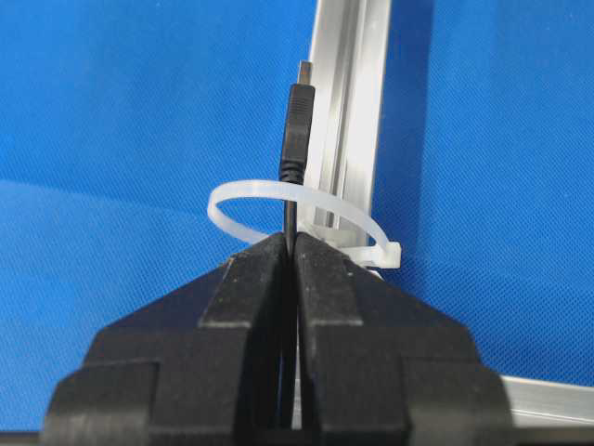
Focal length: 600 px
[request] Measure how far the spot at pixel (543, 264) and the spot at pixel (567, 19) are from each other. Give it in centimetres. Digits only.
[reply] 12.2
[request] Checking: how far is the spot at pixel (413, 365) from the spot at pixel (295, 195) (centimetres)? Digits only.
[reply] 9.8
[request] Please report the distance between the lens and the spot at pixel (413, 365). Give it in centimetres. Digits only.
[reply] 7.3
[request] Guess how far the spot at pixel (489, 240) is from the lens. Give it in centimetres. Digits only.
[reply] 23.5
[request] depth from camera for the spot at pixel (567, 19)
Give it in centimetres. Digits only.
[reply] 27.5
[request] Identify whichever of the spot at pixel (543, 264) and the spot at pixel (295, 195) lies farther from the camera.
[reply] spot at pixel (543, 264)
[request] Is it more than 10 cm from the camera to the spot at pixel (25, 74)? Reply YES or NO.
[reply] YES
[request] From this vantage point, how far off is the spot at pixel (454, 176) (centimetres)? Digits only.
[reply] 24.5
